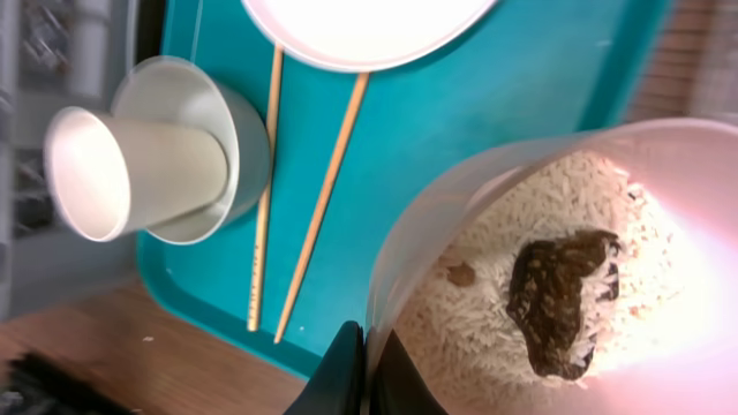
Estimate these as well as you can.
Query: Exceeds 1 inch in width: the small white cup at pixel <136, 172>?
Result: yes
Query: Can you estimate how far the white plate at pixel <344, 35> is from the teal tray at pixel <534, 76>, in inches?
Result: Straight line: 4.6 inches.
